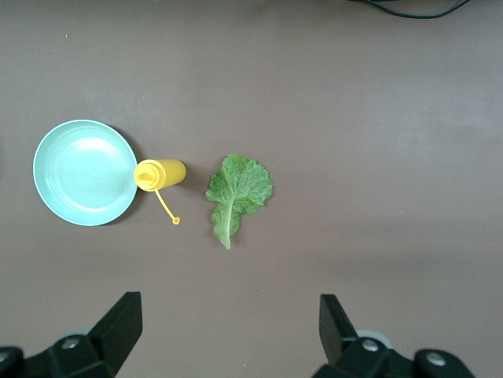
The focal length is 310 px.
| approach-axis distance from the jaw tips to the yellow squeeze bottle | 11.4 inches |
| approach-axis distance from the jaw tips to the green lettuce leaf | 16.1 inches |
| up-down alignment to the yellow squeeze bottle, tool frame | up: 2.0 inches |
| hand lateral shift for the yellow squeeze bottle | left: 4.8 inches |
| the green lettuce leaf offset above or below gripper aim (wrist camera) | up: 0.3 inches |
